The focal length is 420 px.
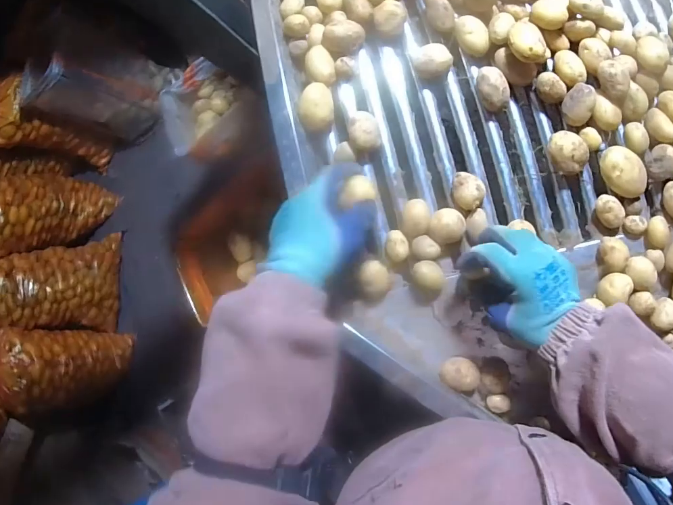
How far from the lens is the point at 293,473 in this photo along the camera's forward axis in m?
0.31

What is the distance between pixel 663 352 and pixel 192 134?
82.1cm

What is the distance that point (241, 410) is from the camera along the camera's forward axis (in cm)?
30.3

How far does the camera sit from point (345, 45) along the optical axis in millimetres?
452

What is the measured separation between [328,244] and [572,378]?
0.786ft

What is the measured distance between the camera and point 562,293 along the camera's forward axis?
32.6 cm

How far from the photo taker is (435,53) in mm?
425

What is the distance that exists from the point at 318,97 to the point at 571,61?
0.29 metres

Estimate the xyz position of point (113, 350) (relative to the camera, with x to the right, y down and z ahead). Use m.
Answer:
(-0.889, 0.334, 1.431)

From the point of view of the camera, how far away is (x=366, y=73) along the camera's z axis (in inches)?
19.19

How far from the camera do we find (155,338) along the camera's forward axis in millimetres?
1571

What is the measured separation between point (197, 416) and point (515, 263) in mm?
300

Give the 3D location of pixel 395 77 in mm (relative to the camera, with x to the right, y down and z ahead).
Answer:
(62, -215, 471)

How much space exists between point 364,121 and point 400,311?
223mm

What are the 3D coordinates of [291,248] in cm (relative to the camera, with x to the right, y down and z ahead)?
(-4.0, -0.4, 36.5)

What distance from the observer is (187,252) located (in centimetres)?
78.0

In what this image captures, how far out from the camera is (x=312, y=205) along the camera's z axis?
0.38 metres
